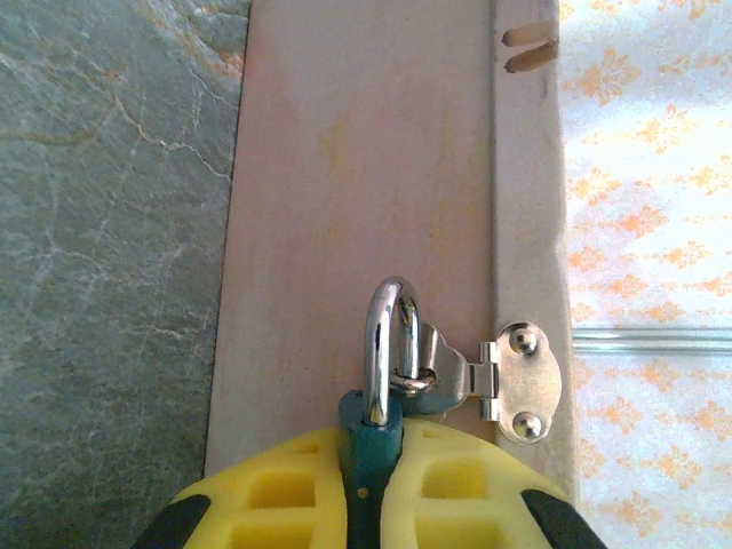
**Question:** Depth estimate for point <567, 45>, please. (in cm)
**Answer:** The camera is 41.4 cm from point <567, 45>.

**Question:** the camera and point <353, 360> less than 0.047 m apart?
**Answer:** no

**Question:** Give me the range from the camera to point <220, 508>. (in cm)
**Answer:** About 6.4 cm.

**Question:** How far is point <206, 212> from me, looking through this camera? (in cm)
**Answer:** I'd say 11.6 cm.

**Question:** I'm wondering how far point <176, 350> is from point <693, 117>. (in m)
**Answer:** Around 0.545 m.

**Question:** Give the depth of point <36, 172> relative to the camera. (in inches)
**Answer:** Estimated at 3.0 in.

